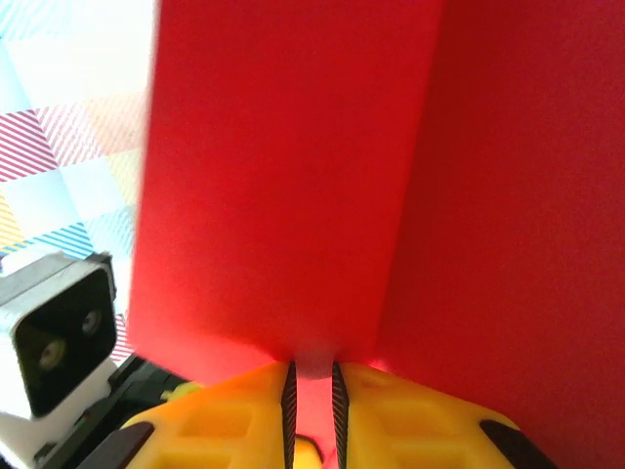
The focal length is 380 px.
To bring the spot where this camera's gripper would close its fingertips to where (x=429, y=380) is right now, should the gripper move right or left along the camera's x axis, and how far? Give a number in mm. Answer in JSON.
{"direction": "right", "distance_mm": 27}

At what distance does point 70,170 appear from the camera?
0.530 m

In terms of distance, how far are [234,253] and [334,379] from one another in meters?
0.037

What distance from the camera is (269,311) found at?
0.311 ft

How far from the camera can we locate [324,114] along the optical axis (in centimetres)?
7.7

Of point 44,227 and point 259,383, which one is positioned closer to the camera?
point 259,383

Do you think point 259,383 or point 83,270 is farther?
point 83,270

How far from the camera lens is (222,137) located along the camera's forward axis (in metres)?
0.084

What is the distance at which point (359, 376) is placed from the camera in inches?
3.09

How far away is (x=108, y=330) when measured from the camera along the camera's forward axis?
0.158 m

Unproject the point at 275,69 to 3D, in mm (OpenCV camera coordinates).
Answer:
(-6, -33, 75)

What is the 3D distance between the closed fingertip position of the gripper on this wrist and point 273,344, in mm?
13

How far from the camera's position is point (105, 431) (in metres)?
0.150

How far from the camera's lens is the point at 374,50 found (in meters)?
0.072

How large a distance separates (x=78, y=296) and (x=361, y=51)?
0.126 metres

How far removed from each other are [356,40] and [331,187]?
2.9 centimetres

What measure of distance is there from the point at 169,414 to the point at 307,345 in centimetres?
3.9

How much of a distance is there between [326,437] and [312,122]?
10.9cm

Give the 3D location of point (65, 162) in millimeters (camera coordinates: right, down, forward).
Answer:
(-337, -102, 529)

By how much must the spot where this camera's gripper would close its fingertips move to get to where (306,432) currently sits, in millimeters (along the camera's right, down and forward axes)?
(-2, 35, 43)

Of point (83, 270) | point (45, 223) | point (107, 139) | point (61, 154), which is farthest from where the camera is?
point (45, 223)

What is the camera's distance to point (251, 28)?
0.073m

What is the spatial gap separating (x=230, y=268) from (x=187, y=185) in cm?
2.2

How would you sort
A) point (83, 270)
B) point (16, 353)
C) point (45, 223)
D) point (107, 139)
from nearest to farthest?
point (16, 353) < point (83, 270) < point (107, 139) < point (45, 223)

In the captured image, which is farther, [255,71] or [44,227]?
[44,227]

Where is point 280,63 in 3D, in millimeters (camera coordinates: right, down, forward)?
(-5, -33, 74)

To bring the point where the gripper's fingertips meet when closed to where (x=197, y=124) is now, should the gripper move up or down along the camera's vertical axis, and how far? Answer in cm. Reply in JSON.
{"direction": "up", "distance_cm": 6.0}
